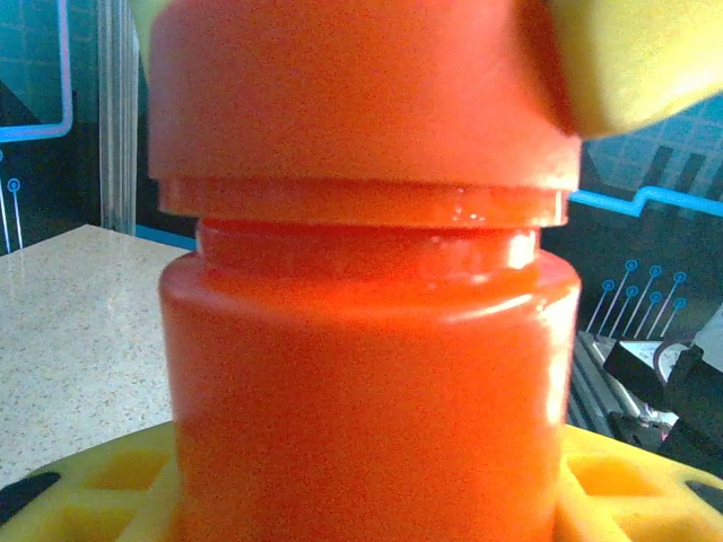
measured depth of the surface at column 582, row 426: 498 mm.
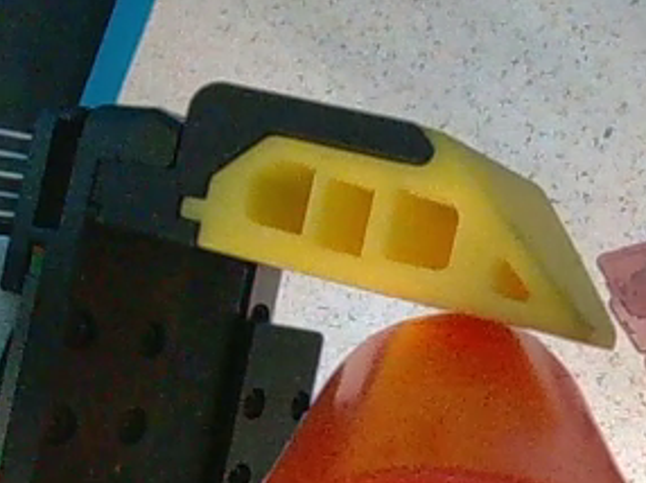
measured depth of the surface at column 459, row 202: 127 mm.
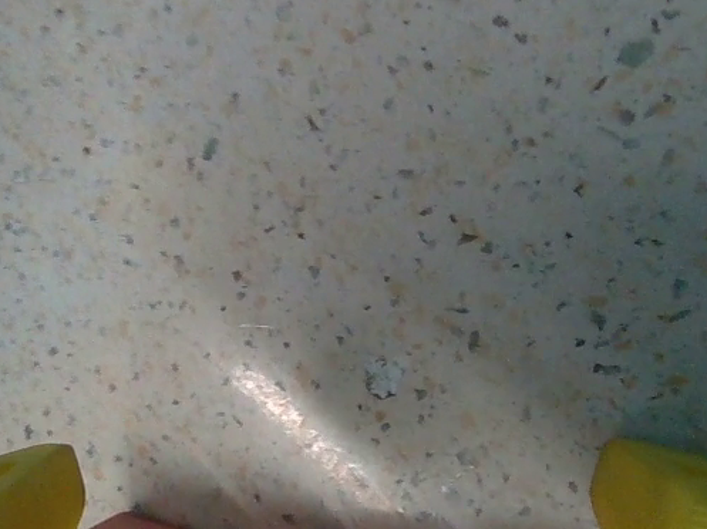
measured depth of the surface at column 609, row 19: 91 mm.
